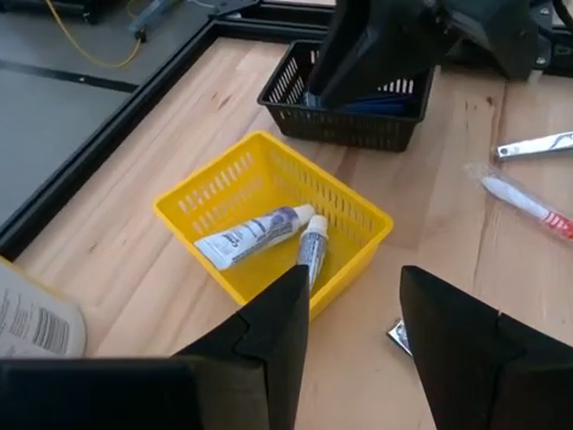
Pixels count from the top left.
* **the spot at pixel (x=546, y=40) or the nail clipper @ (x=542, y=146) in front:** The nail clipper @ (x=542, y=146).
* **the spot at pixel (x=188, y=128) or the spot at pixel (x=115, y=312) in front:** The spot at pixel (x=115, y=312).
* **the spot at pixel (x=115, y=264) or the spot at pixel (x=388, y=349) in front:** The spot at pixel (x=388, y=349).
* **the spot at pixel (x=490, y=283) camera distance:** 277 millimetres.
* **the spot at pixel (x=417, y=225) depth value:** 318 millimetres.
